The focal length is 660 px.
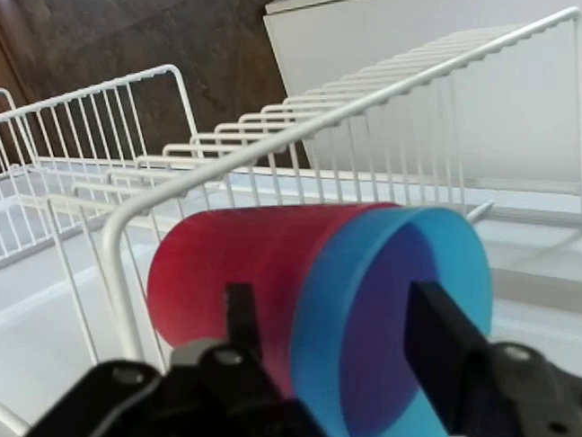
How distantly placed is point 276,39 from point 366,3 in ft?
0.76

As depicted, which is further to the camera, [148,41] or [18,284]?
[148,41]

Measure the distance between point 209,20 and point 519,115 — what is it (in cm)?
56.5

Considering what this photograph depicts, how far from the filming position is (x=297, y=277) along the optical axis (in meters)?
0.18

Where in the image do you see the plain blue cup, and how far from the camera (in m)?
[324, 330], 0.170 m

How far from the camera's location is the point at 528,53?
3.303ft

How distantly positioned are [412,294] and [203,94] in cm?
111.0

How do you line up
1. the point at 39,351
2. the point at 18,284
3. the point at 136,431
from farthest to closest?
the point at 18,284
the point at 39,351
the point at 136,431

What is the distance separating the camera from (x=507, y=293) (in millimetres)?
330

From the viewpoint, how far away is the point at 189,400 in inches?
4.58

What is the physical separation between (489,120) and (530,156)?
8.3cm

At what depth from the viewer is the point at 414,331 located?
0.17 meters

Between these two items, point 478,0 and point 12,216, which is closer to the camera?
point 12,216

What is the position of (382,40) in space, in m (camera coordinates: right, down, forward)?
(0.153, -0.303, 1.168)

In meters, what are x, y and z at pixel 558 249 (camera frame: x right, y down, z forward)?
(0.136, 0.016, 0.355)

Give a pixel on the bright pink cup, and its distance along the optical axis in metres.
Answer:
(225, 258), 0.204 metres

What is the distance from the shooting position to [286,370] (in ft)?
0.57

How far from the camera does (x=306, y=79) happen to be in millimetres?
1324

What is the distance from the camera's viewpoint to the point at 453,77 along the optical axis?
3.657 ft
